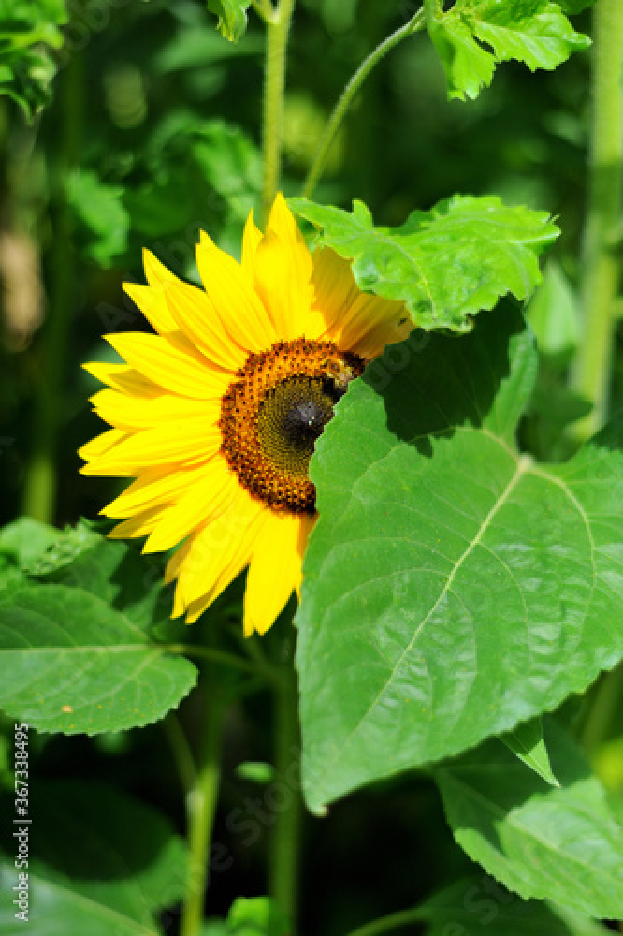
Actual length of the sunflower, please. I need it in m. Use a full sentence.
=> The true length of the sunflower, not its pixel size, is 0.142 m.
